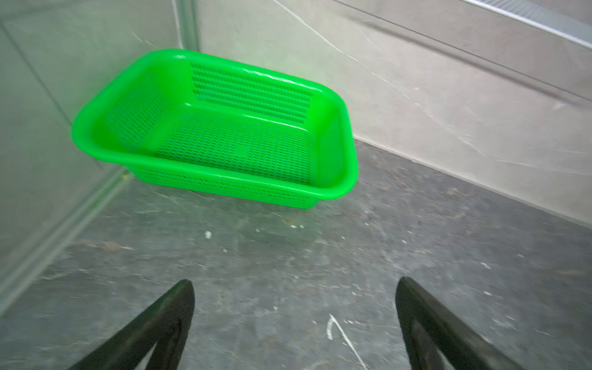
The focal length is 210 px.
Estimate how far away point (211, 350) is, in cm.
23.0
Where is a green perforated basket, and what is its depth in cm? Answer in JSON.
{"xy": [224, 134], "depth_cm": 41.3}
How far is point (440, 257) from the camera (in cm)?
37.1
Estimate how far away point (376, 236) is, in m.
0.366
